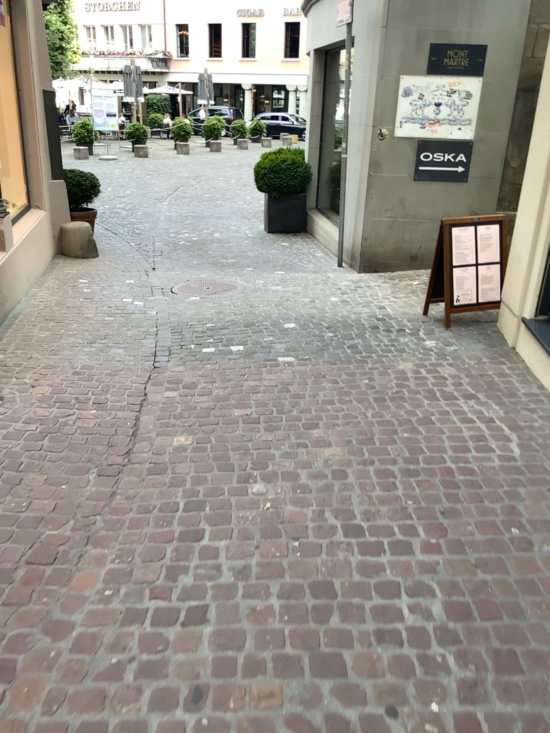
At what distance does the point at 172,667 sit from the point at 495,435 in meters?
2.04

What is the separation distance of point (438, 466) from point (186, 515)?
1.18 metres

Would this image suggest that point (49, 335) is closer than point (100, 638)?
No

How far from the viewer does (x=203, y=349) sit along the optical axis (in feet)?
14.7

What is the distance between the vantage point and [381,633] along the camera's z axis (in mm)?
1901

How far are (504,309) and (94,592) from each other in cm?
378

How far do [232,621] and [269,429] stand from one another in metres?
1.39

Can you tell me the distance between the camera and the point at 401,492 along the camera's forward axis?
104 inches

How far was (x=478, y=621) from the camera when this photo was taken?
6.36 feet

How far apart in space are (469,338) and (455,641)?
123 inches

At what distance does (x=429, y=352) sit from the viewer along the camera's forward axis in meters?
4.36

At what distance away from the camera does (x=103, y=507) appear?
256cm

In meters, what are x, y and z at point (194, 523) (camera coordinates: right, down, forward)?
(-0.32, 0.67, 2.45)

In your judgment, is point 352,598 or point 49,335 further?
point 49,335

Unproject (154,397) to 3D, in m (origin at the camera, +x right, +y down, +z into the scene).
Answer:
(-0.71, 0.24, 3.65)

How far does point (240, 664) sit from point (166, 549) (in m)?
0.62

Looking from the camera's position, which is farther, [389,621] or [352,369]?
[352,369]

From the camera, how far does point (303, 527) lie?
2.43 metres

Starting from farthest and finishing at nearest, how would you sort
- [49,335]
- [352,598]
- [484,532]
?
[49,335]
[484,532]
[352,598]

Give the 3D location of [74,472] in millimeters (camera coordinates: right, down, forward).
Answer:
(-920, 526, 2811)

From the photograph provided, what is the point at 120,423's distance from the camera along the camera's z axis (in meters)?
3.31

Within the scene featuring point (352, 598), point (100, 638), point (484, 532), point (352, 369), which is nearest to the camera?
point (100, 638)

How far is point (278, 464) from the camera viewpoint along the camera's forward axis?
114 inches
